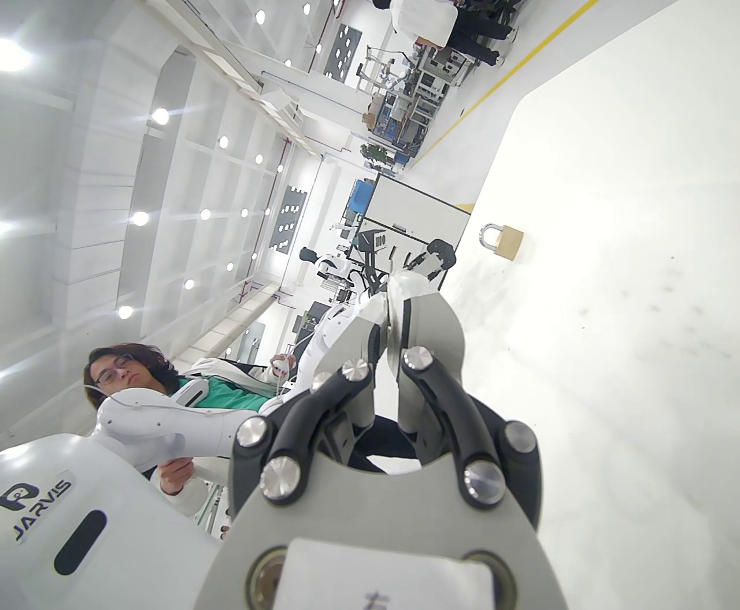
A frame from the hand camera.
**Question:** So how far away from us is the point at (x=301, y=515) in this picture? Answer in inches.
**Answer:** Approximately 2in

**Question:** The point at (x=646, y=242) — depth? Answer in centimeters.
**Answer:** Approximately 23cm

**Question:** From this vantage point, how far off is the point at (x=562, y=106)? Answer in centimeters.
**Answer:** Approximately 41cm

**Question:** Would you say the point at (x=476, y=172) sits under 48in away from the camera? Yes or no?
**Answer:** No

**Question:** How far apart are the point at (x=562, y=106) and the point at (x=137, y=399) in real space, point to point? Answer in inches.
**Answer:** Approximately 34in

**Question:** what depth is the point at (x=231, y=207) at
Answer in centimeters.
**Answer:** Approximately 505cm

